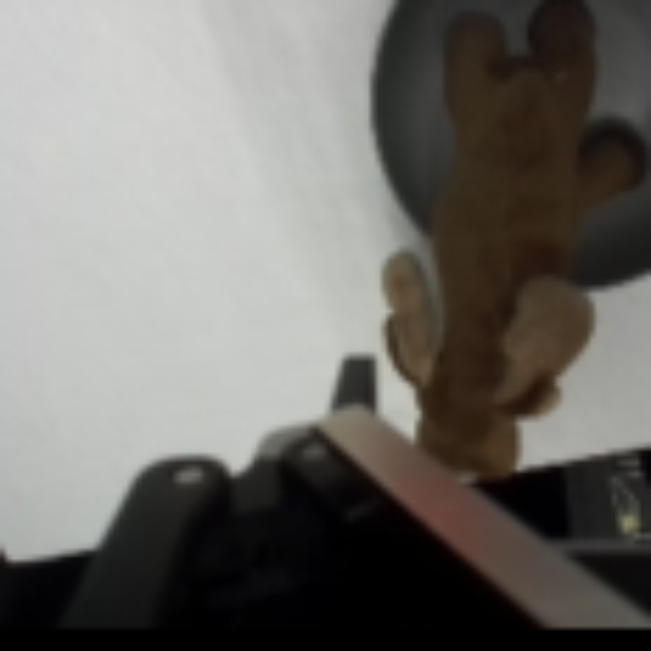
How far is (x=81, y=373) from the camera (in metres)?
0.480

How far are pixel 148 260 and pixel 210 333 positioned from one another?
5.8 centimetres

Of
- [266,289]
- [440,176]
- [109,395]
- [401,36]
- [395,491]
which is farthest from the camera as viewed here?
[109,395]

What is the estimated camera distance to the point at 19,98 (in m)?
0.404

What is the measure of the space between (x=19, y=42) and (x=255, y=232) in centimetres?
16.2

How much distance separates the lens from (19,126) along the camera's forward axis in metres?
0.411

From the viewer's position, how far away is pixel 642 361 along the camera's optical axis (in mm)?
380

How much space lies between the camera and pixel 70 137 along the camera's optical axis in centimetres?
40.7

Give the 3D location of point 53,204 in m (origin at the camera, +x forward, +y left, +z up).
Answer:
(0.429, 0.160, 0.073)

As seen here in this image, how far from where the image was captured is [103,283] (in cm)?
44.5

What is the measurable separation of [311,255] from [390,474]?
0.313 metres

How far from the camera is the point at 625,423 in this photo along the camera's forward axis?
400mm

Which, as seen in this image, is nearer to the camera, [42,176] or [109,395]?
[42,176]

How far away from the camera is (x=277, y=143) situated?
378 mm

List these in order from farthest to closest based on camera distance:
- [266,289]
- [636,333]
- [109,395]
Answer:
[109,395], [266,289], [636,333]

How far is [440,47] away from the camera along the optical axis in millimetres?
312

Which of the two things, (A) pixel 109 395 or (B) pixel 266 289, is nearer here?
(B) pixel 266 289

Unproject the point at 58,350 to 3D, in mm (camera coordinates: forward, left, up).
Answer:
(476, 172, -15)

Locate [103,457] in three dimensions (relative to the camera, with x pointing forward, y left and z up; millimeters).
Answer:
(508, 152, -91)

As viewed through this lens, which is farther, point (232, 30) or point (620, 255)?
point (232, 30)

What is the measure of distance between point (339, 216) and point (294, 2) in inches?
4.50

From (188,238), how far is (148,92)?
0.278ft

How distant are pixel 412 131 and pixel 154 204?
6.70 inches
